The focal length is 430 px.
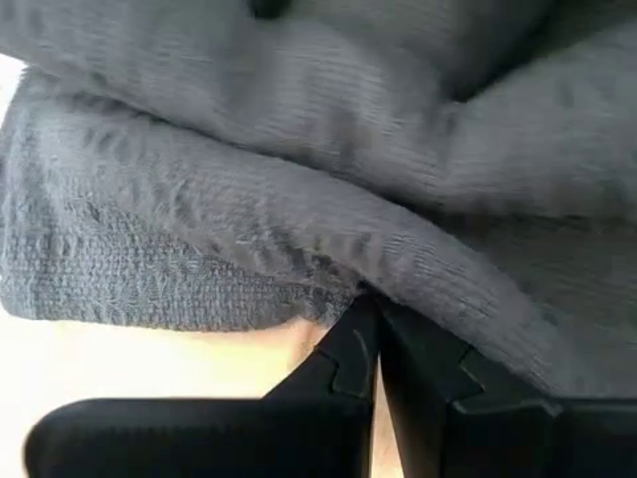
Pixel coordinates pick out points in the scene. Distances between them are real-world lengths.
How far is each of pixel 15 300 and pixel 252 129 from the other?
0.08m

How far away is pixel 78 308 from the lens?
0.384ft

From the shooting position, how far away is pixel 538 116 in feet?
0.29

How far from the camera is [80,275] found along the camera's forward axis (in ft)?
0.38

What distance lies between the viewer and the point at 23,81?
12.6 cm

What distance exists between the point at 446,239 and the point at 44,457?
76mm

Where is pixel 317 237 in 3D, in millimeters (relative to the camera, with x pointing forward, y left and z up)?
(93, 0, 0)

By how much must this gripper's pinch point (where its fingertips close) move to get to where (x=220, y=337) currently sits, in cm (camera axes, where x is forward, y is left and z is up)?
(0.2, 4.1, -0.5)

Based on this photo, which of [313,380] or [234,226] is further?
[234,226]

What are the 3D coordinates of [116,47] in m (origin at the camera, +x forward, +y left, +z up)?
(0.099, 0.046, 0.043)

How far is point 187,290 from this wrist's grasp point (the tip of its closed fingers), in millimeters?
50

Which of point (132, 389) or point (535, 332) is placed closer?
point (535, 332)

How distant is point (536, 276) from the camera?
96mm

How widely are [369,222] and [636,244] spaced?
0.199 feet

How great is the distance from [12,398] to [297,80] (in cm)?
12.1

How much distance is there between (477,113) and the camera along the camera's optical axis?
9.5 cm

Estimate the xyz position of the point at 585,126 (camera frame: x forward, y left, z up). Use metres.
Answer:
(0.084, -0.055, 0.023)

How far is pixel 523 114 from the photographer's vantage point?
0.09m

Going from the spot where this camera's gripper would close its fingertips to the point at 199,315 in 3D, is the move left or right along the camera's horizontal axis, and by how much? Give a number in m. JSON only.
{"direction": "left", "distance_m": 0.046}

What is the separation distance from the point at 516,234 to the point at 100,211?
10.4 centimetres

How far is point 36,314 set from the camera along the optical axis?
0.388 feet

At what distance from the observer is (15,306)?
119mm
